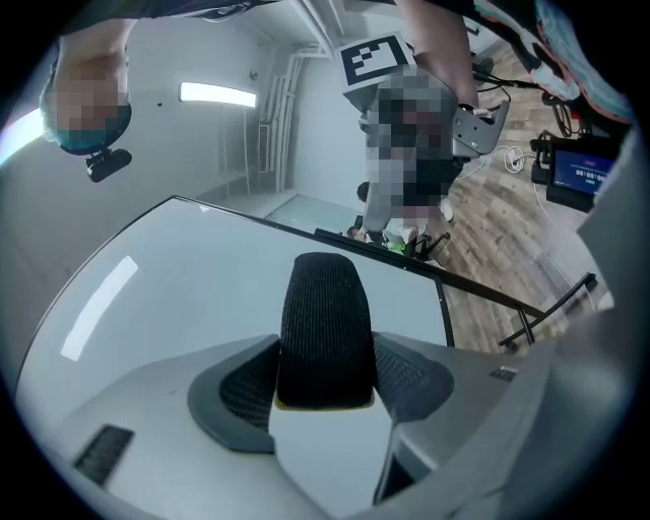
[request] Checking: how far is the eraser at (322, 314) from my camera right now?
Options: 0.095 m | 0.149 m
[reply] 0.095 m
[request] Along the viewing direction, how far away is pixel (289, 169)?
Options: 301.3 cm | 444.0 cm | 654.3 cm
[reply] 301.3 cm
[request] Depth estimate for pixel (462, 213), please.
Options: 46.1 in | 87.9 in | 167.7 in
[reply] 46.1 in
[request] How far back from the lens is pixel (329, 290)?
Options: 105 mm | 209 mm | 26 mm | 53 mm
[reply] 105 mm
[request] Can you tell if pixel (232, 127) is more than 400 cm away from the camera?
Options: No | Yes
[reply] No
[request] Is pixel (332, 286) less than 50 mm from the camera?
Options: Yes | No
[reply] No
